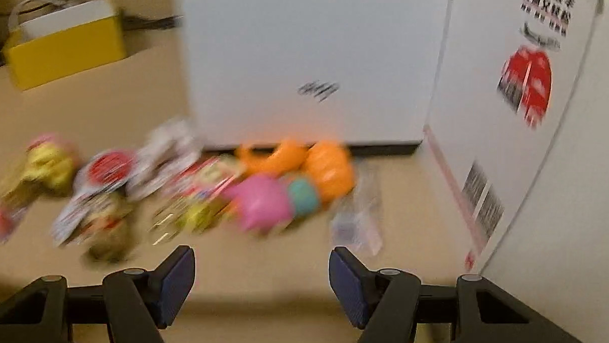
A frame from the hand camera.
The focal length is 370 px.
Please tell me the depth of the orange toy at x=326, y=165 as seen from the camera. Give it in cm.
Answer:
Around 28.2 cm.
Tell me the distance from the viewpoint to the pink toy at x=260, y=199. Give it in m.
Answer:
0.258 m or so.
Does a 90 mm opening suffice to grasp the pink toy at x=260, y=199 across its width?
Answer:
yes
